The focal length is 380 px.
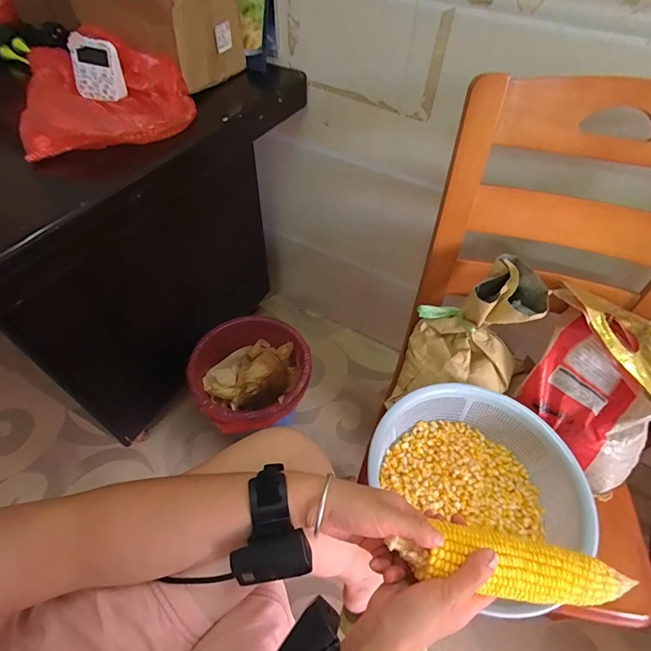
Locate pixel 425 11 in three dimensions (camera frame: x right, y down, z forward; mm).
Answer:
(162, -512, 623)

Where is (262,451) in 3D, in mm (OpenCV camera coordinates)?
(-72, 144, 437)

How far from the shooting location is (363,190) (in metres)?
0.99

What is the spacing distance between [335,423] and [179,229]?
0.66 m

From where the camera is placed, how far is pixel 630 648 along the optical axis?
0.80 metres

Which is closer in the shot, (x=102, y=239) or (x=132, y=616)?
(x=132, y=616)

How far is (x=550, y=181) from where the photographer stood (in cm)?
70.1

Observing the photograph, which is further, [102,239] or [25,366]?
[25,366]

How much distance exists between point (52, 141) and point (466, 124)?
0.57m

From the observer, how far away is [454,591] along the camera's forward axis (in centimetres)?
32.4

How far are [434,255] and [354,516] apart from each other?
0.44 meters

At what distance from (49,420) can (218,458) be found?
862 mm

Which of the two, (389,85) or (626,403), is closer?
(626,403)

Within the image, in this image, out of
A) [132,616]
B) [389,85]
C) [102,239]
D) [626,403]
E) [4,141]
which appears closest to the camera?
[132,616]

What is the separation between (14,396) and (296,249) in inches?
35.90

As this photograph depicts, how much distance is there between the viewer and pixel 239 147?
28.00 inches

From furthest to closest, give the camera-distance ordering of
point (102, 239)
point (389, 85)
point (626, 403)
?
point (389, 85) > point (626, 403) > point (102, 239)

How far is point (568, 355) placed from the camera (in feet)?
1.97

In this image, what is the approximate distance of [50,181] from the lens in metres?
1.02

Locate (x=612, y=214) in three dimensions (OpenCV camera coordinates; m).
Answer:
(0.423, -0.163, 0.562)

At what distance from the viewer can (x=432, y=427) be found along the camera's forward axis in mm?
628

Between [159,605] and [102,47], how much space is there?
2.372 ft

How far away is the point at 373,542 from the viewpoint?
1.278 feet
